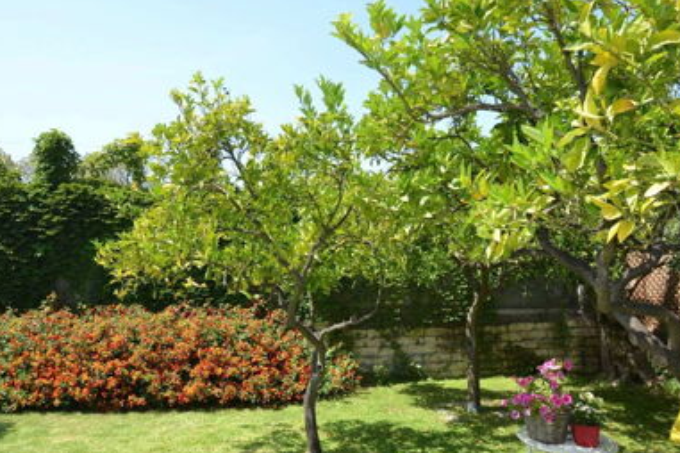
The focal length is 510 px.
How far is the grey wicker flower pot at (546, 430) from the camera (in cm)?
411.3
